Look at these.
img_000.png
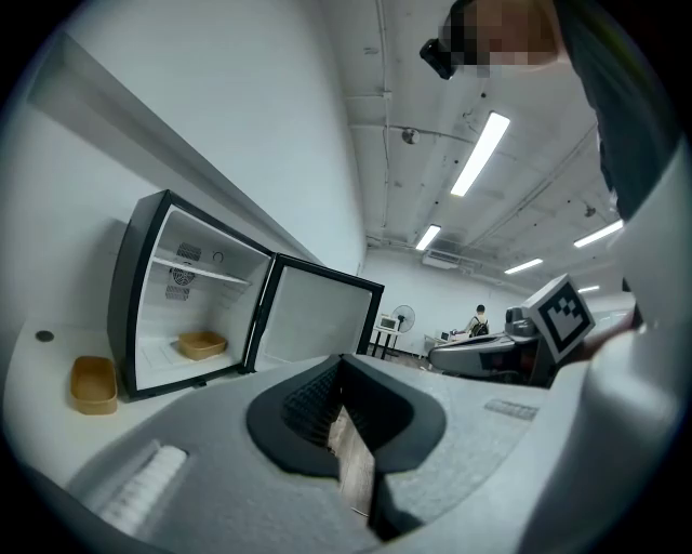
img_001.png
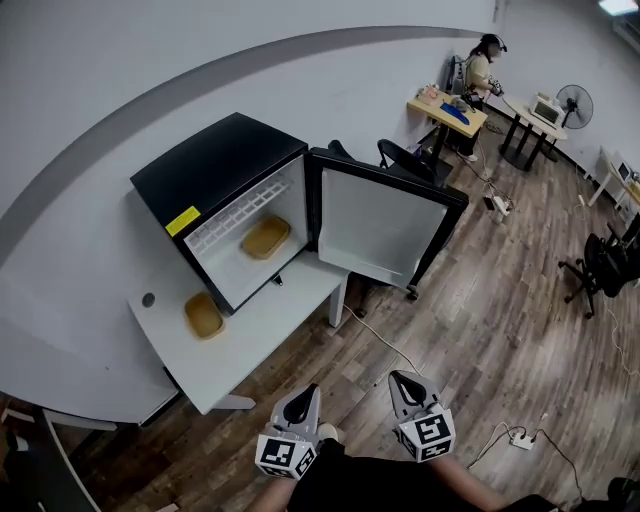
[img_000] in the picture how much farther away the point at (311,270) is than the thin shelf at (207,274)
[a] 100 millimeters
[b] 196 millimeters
b
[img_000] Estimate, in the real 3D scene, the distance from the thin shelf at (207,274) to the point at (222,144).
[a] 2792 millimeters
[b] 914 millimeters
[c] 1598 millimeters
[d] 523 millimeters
d
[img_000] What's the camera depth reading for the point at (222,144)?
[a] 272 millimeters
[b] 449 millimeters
b
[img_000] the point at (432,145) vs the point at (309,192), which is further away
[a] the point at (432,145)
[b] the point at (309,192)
a
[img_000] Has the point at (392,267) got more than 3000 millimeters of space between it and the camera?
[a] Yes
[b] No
a
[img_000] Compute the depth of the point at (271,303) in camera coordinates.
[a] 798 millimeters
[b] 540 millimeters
b
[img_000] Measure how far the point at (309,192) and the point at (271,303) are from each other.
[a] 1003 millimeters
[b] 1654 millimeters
a
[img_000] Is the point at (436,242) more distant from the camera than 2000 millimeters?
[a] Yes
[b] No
a
